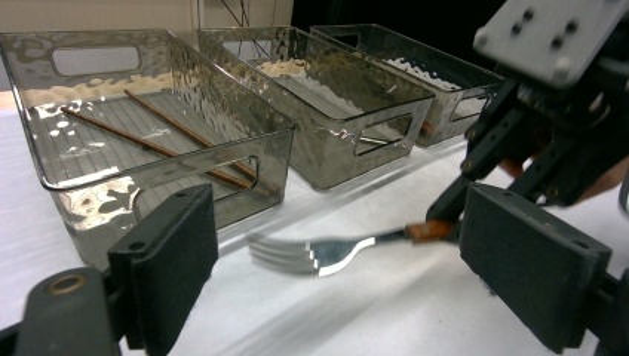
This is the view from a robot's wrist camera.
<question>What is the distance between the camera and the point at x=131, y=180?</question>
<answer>174 millimeters</answer>
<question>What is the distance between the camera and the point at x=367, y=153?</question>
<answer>315 millimeters</answer>
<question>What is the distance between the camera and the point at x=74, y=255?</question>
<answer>209 millimeters</answer>
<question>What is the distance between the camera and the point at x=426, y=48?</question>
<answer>511 millimeters</answer>
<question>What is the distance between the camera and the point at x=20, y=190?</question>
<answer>246 millimeters</answer>
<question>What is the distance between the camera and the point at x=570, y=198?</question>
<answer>172 millimeters</answer>
